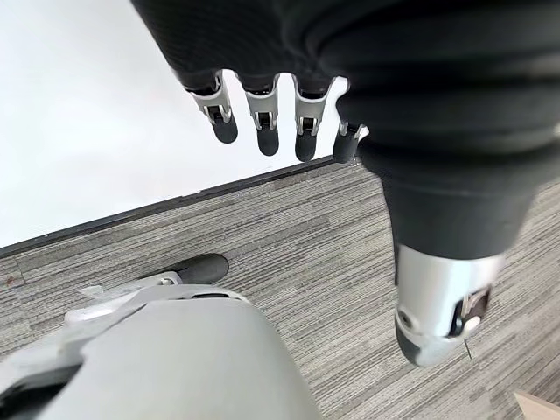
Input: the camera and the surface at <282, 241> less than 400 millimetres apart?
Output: nope
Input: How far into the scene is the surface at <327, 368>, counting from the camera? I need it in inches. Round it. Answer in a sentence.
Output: The surface at <327, 368> appears at a camera distance of 25 inches.
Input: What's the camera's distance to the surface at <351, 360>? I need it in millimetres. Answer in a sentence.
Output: The range from the camera to the surface at <351, 360> is 657 millimetres.
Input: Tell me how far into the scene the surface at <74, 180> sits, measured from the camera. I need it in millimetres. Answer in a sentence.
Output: The distance from the camera to the surface at <74, 180> is 404 millimetres.
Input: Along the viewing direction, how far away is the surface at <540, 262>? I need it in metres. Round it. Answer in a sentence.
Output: The surface at <540, 262> lies at roughly 0.93 metres from the camera.
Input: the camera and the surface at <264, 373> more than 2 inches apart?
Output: yep
